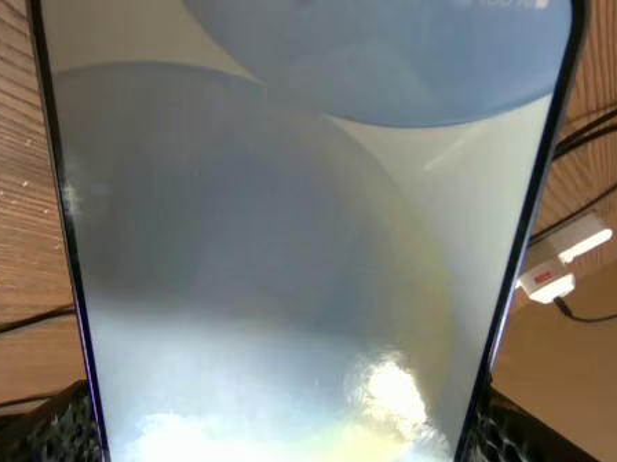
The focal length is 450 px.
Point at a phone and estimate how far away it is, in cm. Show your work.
Pixel: (303, 139)
Endpoints: (66, 247), (524, 247)
Apparent size = 524 - 66 = 458 px
Physical size: about 7.6 cm
Depth = focal length * physical size / apparent size = 450 * 7.6 / 458 = 7.5 cm
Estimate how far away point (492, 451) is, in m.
0.081
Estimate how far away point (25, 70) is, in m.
0.139
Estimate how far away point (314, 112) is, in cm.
6.8
